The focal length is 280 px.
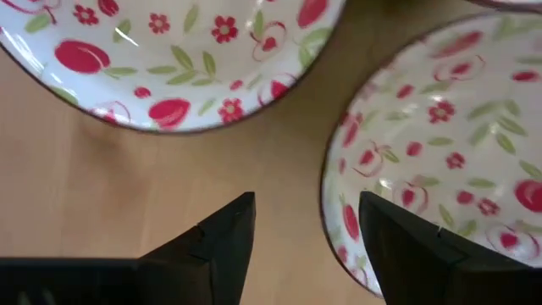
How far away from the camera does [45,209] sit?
121 millimetres

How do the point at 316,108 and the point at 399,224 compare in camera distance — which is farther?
the point at 316,108

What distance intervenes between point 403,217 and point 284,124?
6.6cm

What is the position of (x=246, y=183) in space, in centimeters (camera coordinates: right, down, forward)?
(-1.3, 1.3, 13.1)

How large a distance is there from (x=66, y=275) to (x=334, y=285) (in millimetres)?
146

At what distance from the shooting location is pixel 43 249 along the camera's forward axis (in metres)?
0.128

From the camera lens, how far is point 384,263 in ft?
0.234

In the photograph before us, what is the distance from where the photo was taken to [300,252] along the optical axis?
14.4cm

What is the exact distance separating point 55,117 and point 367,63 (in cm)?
13.5

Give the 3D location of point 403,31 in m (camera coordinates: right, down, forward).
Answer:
(0.058, -0.055, 0.121)

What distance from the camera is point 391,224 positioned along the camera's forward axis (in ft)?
0.241

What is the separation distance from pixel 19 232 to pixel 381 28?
18.6cm

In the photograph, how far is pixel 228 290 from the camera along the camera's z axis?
7.0cm

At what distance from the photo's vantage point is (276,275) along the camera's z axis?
0.481 feet

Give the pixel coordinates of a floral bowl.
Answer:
[440,145]

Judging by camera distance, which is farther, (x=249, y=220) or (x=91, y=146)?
(x=91, y=146)

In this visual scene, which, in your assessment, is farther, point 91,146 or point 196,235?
point 91,146

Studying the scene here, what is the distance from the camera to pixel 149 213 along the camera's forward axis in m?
0.129
